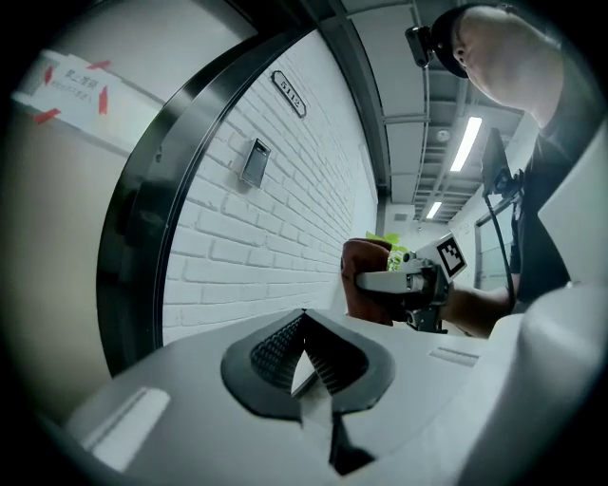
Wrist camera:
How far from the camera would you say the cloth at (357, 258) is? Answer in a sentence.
In camera coordinates, the cloth at (357, 258) has a depth of 197 millimeters.
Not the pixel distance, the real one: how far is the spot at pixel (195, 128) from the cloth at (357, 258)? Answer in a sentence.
The 3D distance between the spot at pixel (195, 128) and the cloth at (357, 258) comes to 426 millimeters.
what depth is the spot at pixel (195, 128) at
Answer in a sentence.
Measured from the camera, the spot at pixel (195, 128) is 224 millimeters away.
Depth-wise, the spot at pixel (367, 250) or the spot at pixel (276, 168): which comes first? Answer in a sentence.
Comparing the spot at pixel (367, 250) with the spot at pixel (276, 168), the nearer to the camera is the spot at pixel (367, 250).
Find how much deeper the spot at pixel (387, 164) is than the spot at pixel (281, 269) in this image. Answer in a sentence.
The depth gap between the spot at pixel (281, 269) and the farther spot at pixel (387, 164) is 1980 millimeters.
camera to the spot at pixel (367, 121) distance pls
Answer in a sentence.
Relative to the camera, the spot at pixel (367, 121) sits at a depth of 1818 millimeters.
